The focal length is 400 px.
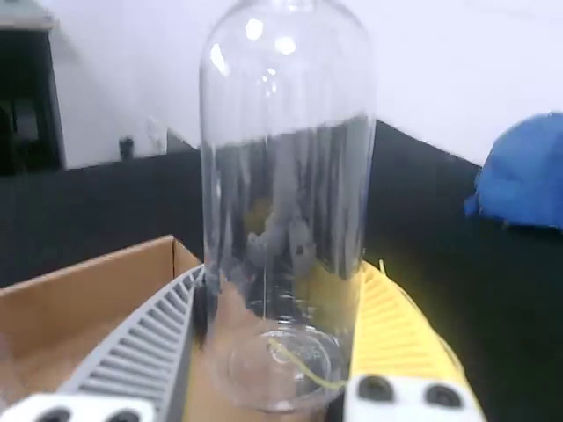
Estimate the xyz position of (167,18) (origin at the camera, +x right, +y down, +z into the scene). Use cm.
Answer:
(-32.1, -57.8, 123.9)

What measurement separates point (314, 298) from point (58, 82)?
169.0 centimetres

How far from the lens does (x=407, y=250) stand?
442 mm

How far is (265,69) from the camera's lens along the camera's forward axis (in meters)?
0.09

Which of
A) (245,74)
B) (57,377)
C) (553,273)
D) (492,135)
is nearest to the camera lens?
(245,74)

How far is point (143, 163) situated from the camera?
556 millimetres

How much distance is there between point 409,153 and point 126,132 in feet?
4.28

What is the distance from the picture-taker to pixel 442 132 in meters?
0.67

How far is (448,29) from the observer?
24.25 inches

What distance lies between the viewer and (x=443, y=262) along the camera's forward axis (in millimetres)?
431

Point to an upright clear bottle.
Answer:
(281,176)

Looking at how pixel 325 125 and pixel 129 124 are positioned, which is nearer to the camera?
pixel 325 125

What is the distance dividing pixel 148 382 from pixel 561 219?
0.54 meters

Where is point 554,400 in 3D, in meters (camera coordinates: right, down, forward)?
(0.210, 0.144, 0.294)

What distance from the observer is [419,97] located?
0.68m

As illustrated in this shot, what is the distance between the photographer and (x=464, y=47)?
0.61 meters

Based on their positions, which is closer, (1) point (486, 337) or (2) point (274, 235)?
(2) point (274, 235)

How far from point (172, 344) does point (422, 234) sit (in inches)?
17.20
